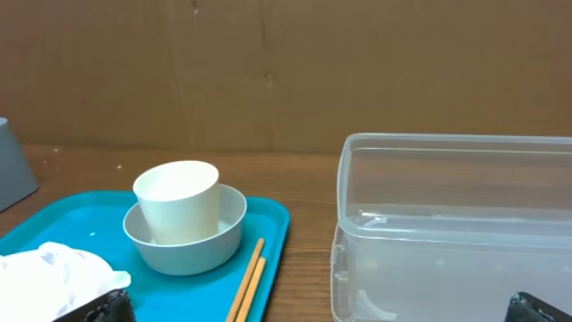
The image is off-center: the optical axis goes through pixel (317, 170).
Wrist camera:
How is the white cup positioned relative to the camera? Give its x, y, z in cm, where the axes are x right, y down, z forward.
Answer: (-12.8, 1.7, 34.9)
